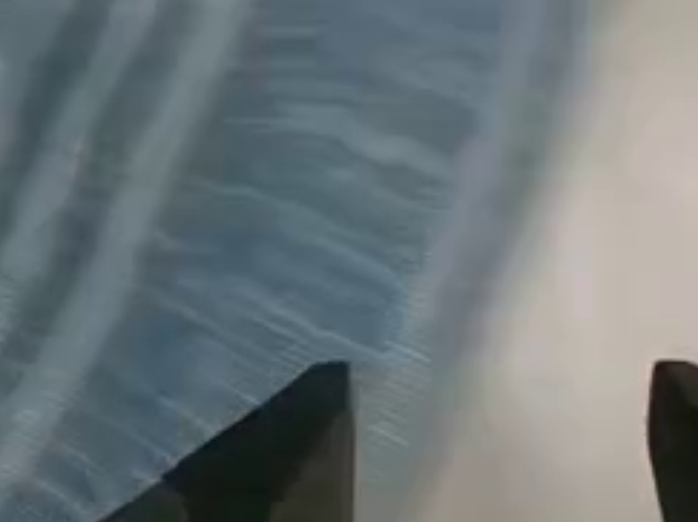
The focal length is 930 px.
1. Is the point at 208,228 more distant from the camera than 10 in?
no
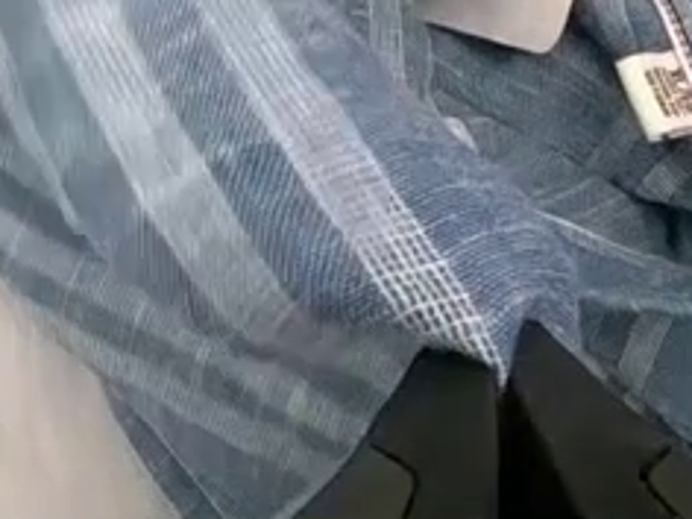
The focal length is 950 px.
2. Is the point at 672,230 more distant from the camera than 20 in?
no
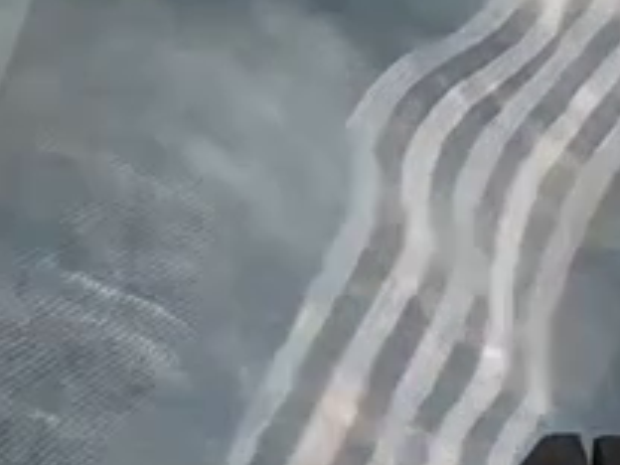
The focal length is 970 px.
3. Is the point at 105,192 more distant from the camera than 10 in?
no
